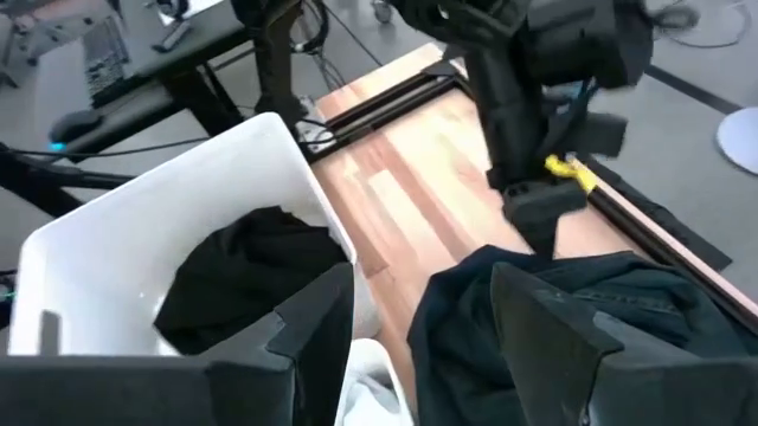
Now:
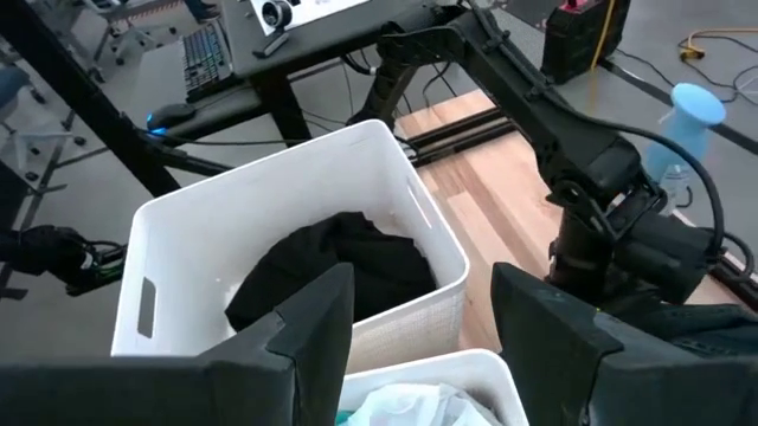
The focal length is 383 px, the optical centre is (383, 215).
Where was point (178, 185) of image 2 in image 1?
[78, 204]
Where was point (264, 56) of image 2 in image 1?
[165, 49]
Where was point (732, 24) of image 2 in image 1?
out of view
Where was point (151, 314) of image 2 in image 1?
[55, 345]
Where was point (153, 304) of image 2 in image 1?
[58, 335]
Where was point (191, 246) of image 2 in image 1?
[101, 266]
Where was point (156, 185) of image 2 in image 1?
[55, 207]
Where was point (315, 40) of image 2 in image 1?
[220, 26]
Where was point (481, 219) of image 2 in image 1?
[401, 195]
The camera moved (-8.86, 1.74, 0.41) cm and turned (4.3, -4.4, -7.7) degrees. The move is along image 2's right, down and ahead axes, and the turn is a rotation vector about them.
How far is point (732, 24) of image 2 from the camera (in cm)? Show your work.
In image 1: out of view, so can't triangulate
Estimated depth ≈ 242.3 cm
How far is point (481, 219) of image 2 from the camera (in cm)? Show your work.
In image 1: (401, 195)
Lens distortion: small
With the camera's turn undone = (401, 195) rotated by (-4.3, 4.4, 7.7) degrees = (431, 228)
Parallax in x = 431 - 481 = -50 px
Pixels from centre = 431 - 383 = 48 px
Depth = (focal length × move right - pixels from centre × move ahead) / parallax = (383 × (-8.86) - 48 × 0.41) / (-50) = (-3393.38 - 19.68) / (-50) = -3413.06 / (-50) = 68.3 cm
